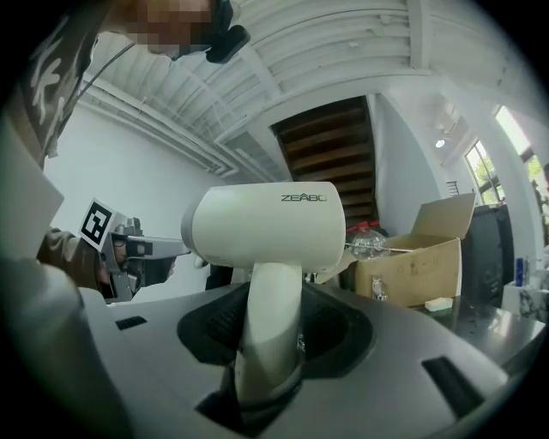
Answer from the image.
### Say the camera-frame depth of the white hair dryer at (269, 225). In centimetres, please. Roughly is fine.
Approx. 9 cm.

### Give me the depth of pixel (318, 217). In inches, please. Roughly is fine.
Approx. 3 in.

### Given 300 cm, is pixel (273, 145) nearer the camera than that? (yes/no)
Yes.

